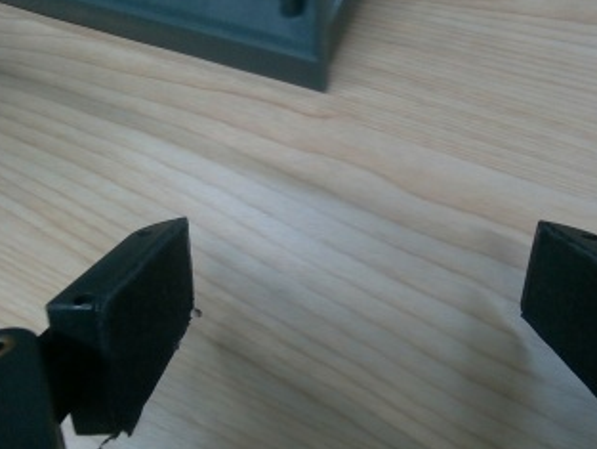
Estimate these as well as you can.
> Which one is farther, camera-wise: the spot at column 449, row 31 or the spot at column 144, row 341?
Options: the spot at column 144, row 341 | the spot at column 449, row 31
the spot at column 449, row 31
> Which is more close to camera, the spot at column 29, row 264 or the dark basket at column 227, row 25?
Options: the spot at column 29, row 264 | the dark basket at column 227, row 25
the spot at column 29, row 264
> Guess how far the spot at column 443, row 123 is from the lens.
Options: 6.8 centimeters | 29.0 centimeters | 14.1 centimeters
14.1 centimeters
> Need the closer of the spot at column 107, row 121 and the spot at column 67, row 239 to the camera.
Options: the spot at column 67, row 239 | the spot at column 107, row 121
the spot at column 67, row 239
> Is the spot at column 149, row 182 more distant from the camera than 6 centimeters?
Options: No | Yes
Yes
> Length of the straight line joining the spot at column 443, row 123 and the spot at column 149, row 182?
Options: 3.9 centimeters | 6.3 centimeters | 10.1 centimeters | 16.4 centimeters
10.1 centimeters
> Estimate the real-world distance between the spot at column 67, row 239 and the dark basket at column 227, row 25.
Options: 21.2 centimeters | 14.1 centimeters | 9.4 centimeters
9.4 centimeters
